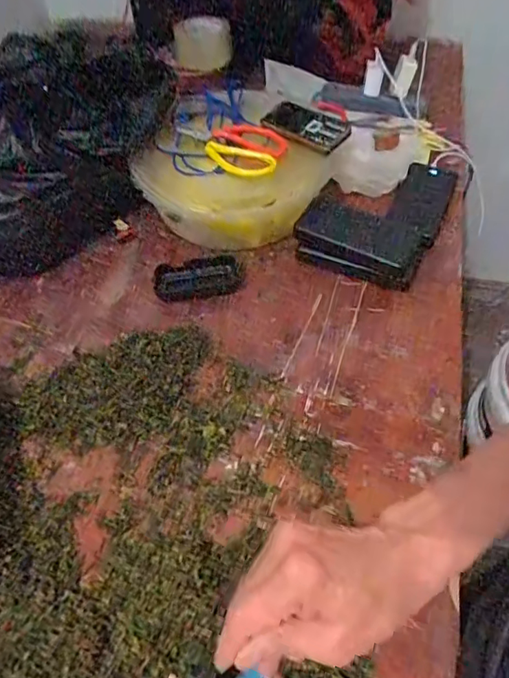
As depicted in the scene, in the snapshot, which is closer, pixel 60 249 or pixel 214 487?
pixel 214 487

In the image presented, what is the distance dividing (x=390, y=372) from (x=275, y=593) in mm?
364

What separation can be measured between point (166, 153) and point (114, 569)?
1.679 ft

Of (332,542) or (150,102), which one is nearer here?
(332,542)

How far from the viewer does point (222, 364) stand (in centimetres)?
61.2

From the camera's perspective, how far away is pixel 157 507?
0.52 metres

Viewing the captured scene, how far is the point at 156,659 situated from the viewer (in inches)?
16.95

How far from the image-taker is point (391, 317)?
64.8 centimetres

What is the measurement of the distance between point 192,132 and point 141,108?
0.07 metres

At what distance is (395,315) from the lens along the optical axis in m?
0.65

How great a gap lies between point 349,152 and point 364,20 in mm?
242

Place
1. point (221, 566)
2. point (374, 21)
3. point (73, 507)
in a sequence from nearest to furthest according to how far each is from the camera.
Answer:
point (221, 566) → point (73, 507) → point (374, 21)

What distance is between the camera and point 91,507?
521 millimetres

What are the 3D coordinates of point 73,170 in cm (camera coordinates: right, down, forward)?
(-23.3, -21.7, 66.7)

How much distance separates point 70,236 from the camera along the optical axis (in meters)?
0.69

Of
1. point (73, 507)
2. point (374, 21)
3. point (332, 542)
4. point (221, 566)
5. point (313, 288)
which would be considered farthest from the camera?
point (374, 21)

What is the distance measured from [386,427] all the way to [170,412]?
235 millimetres

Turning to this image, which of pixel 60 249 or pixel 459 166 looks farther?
pixel 459 166

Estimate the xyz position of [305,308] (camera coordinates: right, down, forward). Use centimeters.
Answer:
(6.4, -3.9, 66.2)

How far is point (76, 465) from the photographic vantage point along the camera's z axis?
1.782ft

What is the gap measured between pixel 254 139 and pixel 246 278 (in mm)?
195

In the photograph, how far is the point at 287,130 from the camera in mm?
700

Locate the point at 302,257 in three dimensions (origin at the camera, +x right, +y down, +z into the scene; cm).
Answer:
(6.3, -10.6, 67.7)
